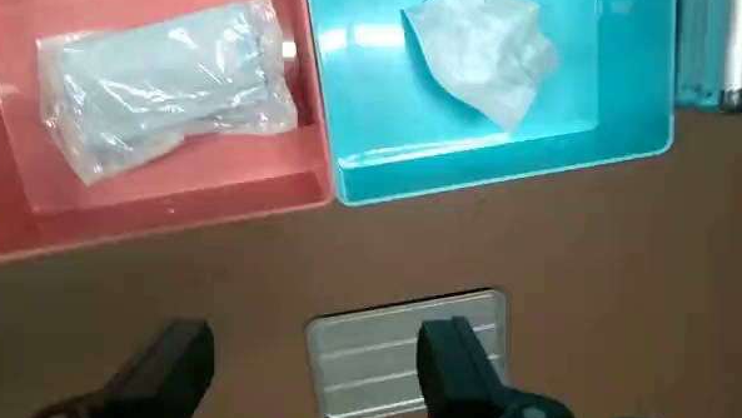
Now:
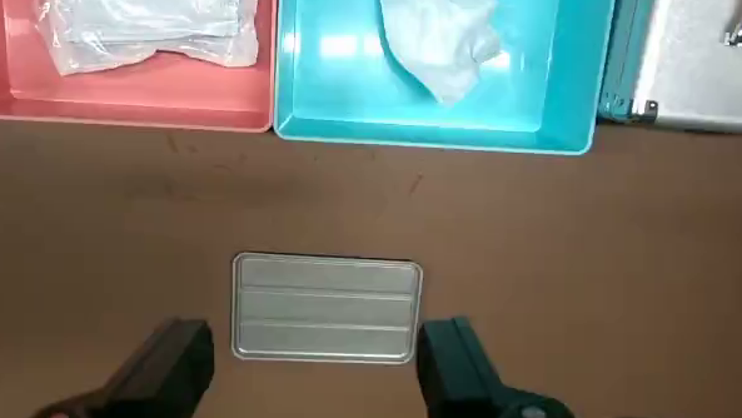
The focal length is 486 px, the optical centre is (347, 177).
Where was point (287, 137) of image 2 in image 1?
[352, 203]
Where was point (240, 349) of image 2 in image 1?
[329, 416]
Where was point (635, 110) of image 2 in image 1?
[727, 100]
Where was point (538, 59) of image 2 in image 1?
[586, 53]
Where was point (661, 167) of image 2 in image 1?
[729, 136]
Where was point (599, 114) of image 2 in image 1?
[679, 107]
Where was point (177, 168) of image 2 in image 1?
[226, 249]
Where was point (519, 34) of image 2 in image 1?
[564, 30]
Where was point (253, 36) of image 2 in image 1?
[287, 97]
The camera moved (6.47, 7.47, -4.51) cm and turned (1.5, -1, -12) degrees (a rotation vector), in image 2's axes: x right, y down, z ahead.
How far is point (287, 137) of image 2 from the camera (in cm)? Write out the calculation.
Same point in image 1: (352, 203)
Lens distortion: small
Without the rotation = (352, 203) rotated by (-1.5, 1, 12) degrees = (354, 217)
Disparity in y = 217 − 137 = 80 px
Pixels from centre = 217 − 177 = 40 px
Depth = (focal length × move down − pixels from centre × move ahead) / disparity = (486 × 7.47 − 40 × (-4.51)) / 80 = (3630.42 − (-180.4)) / 80 = 3810.82 / 80 = 47.6 cm
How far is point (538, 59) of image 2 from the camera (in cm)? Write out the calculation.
Same point in image 1: (586, 53)
Lens distortion: small
Without the rotation = (586, 53) rotated by (-1.5, 1, 12) degrees = (615, 119)
Disparity in x = 615 − 538 = 77 px
Pixels from centre = 615 − 347 = 268 px
Depth = (focal length × move right − pixels from centre × move ahead) / disparity = (486 × 6.47 − 268 × (-4.51)) / 77 = (3144.42 − (-1208.68)) / 77 = 4353.1 / 77 = 56.5 cm
